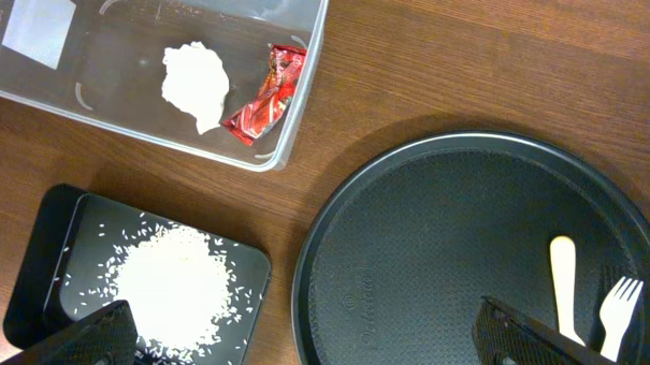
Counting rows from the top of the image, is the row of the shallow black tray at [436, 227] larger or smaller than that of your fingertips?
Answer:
The row number is smaller for the shallow black tray at [436, 227].
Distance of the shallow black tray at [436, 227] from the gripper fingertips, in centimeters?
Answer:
About 31.0 cm.
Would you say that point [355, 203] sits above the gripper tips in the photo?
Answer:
Yes.
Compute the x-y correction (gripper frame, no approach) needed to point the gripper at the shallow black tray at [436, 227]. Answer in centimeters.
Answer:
It's 13.8 cm right and 12.3 cm down.
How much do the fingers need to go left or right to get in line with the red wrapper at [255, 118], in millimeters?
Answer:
My estimate is 57 mm left.
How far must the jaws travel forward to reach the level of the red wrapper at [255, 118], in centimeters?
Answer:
I'd say 30.2 cm.
